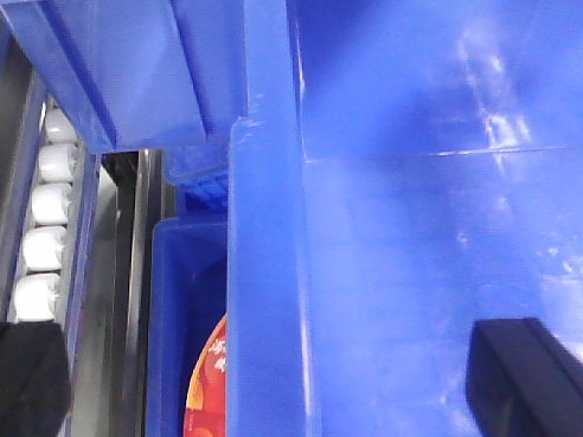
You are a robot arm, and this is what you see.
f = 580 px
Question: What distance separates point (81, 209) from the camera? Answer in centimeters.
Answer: 45.3 centimeters

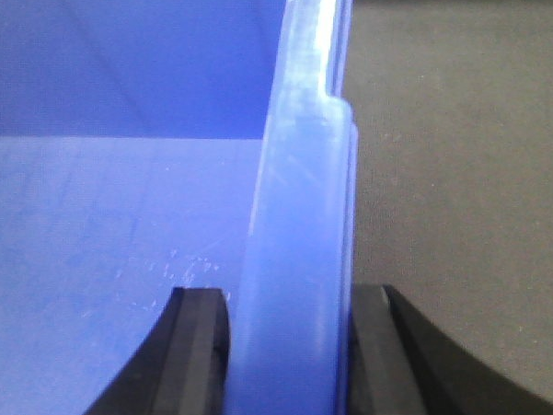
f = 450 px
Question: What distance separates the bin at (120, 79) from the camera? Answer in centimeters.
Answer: 27.8 centimeters

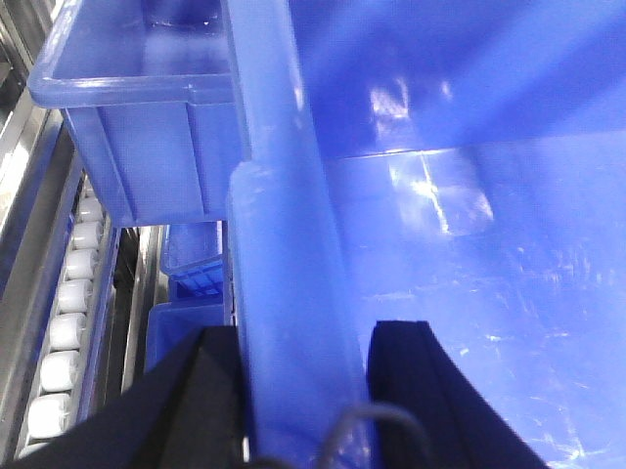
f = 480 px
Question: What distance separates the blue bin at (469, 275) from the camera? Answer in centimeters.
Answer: 29.0 centimeters

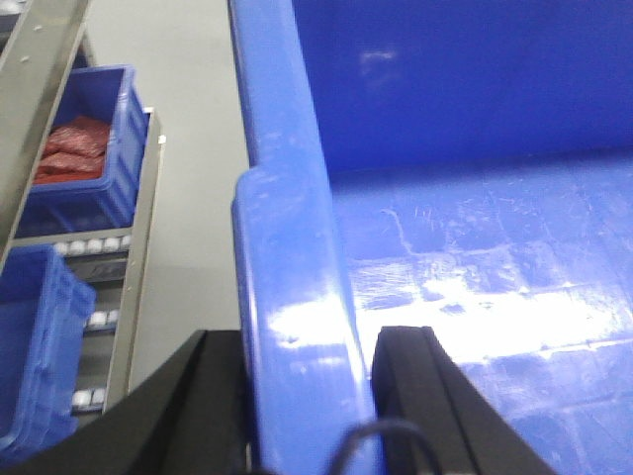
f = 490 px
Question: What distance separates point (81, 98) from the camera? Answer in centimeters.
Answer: 104.2 centimeters

